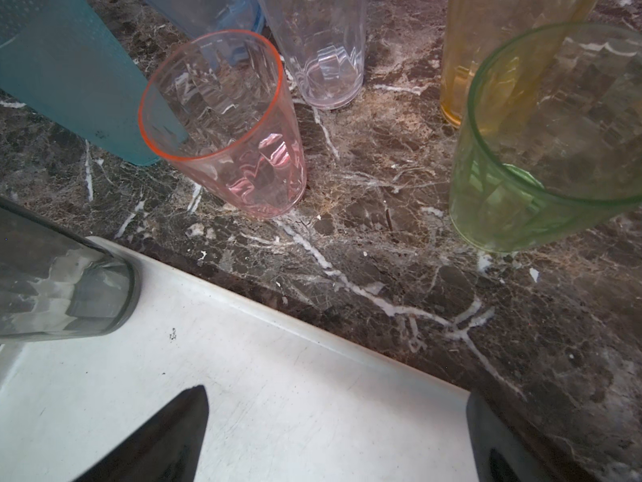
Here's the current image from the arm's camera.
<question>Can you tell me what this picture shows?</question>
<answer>Several see-through coloured cups are on a dark brown marbled surface beside a white tray-like surface, with dark gripper fingers at the bottom edge.</answer>
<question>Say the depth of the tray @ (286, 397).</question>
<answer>It's about 17.4cm away.</answer>
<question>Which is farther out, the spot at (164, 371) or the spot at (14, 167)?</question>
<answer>The spot at (14, 167), I'd say.</answer>
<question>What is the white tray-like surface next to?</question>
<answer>It is next to the brown marbled surface.</answer>
